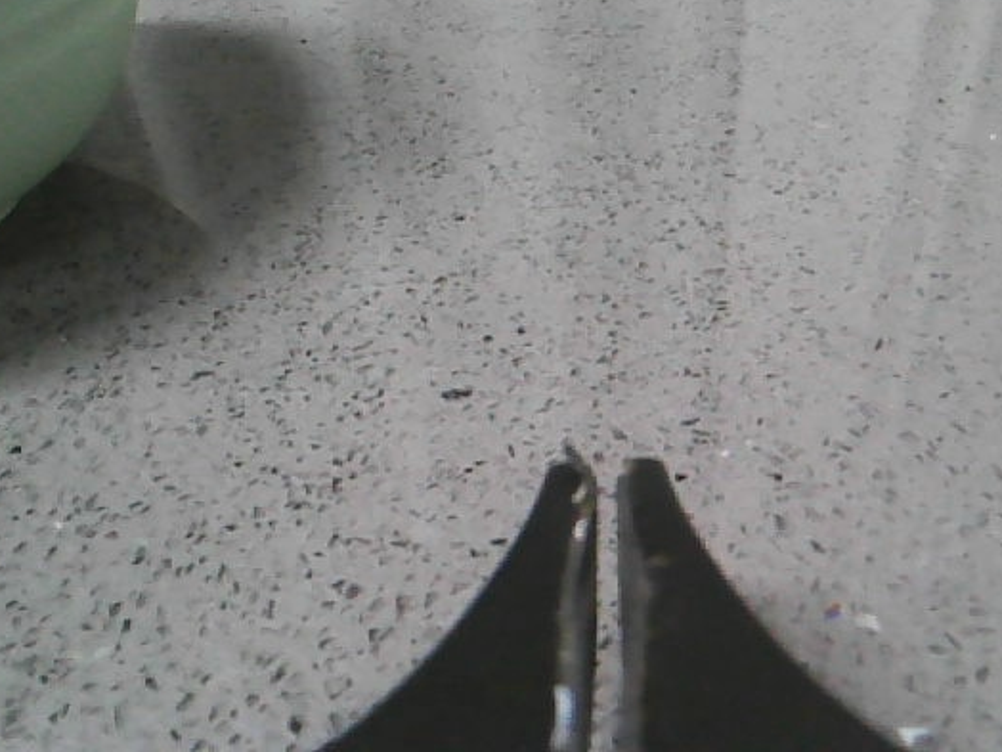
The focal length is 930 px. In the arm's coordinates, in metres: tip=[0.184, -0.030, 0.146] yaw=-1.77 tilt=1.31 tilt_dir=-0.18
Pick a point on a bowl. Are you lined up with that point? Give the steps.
Bowl: at (43, 6)
Going straight down, the gripper lands at: (616, 691)
Gap right in the image ≈ -0.108 m
Gap up in the image ≈ 0.110 m
Image right, in the arm's axes = (cos(yaw), sin(yaw)) = (cos(-1.77), sin(-1.77)) = (-0.198, -0.980)
Image up, in the arm's axes = (-sin(yaw), cos(yaw)) = (0.980, -0.198)
Move = gap right * image right + gap up * image up = -0.108 * (-0.198, -0.980) + 0.110 * (0.980, -0.198) = (0.129, 0.084) m
New position = tip + move = (0.184, -0.030) + (0.129, 0.084) = (0.313, 0.054) m
Distance to move = sqrt(0.129^2 + 0.084^2) = 0.154 m
Lined up (within 0.02 m)? 0.154 >= 0.02, so no
